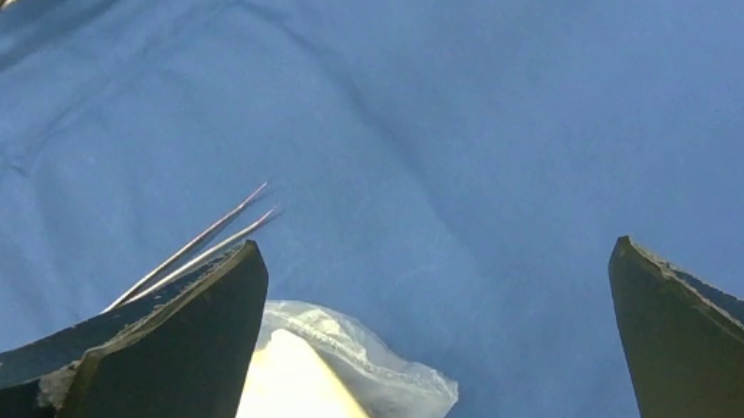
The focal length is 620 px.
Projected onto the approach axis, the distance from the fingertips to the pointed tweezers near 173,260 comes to 0.069 m.
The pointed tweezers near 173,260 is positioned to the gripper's left.
